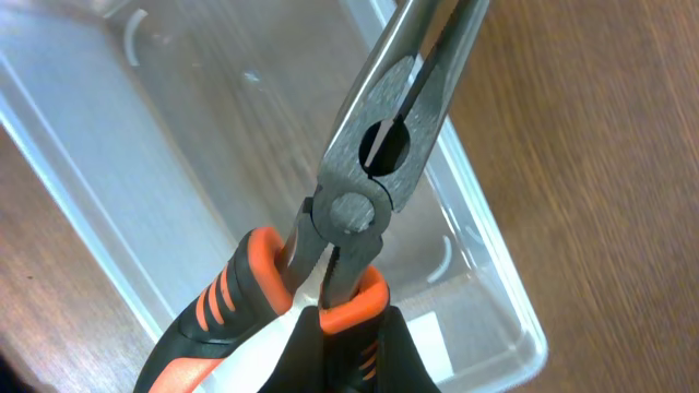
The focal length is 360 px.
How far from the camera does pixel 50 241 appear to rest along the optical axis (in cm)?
29.8

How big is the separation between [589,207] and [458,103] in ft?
0.40

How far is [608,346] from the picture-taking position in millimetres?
276

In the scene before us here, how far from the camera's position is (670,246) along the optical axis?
0.837ft

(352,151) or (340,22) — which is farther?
(340,22)

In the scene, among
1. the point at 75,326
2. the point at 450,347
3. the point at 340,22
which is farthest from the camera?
the point at 75,326

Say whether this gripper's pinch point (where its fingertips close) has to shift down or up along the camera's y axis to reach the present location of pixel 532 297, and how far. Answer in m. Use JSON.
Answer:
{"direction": "down", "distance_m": 0.044}

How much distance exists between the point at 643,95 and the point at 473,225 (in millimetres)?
141

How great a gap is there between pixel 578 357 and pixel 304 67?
30.9cm

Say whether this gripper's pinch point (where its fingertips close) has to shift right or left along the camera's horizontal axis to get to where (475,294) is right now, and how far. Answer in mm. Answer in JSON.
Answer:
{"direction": "right", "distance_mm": 94}

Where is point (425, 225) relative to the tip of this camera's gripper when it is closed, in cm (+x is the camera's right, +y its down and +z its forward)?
(6.0, -1.2, 17.2)

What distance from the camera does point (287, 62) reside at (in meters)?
0.25

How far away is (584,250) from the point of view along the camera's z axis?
10.28 inches

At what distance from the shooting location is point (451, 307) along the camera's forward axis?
0.26 meters

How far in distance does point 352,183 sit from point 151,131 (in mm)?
249

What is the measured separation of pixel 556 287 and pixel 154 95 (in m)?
0.34

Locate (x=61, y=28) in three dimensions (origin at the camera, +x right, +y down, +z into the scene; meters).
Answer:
(-0.195, -0.114, 0.240)

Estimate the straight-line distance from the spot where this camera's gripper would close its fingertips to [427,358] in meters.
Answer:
0.15

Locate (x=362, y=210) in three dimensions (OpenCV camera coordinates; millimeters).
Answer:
(3, 3, 77)

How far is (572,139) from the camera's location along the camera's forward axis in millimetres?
245

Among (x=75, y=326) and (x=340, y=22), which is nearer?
(x=340, y=22)

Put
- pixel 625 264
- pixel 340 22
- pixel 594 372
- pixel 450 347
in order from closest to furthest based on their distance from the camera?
pixel 450 347
pixel 340 22
pixel 625 264
pixel 594 372

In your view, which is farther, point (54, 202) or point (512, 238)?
point (54, 202)

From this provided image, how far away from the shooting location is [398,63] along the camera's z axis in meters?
0.07

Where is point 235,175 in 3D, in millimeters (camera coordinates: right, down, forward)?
(-85, -15, 271)

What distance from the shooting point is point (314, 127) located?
0.26 meters

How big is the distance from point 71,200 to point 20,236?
183mm
